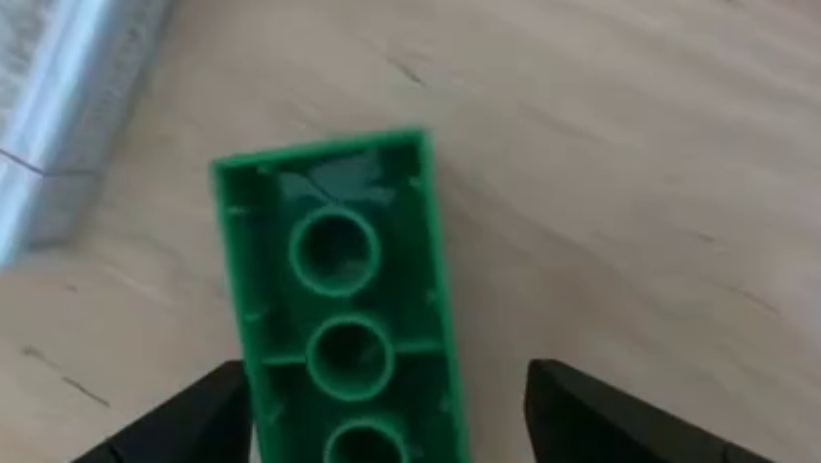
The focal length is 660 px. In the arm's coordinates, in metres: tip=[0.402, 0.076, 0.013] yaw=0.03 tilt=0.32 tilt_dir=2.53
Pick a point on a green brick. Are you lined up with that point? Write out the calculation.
Green brick: pixel (329, 219)
Going straight down, the gripper lands at: (387, 384)
Error right in the image ≈ -0.008 m
Error up in the image ≈ 0.028 m
Image right, in the arm's axes = (cos(yaw), sin(yaw)) = (cos(0.03), sin(0.03)) = (1.000, 0.030)
Image up, in the arm's axes = (-sin(yaw), cos(yaw)) = (-0.030, 1.000)
Move = error right × image right + error up × image up = -0.008 × (1.000, 0.030) + 0.028 × (-0.030, 1.000) = (-0.009, 0.028) m
Goal = tip + move = (0.402, 0.076) + (-0.009, 0.028) = (0.393, 0.104) m
Distance to move = √((-0.009)² + 0.028²) = 0.029 m
Lined up (within 0.02 m)? 0.029 ≥ 0.02, so no
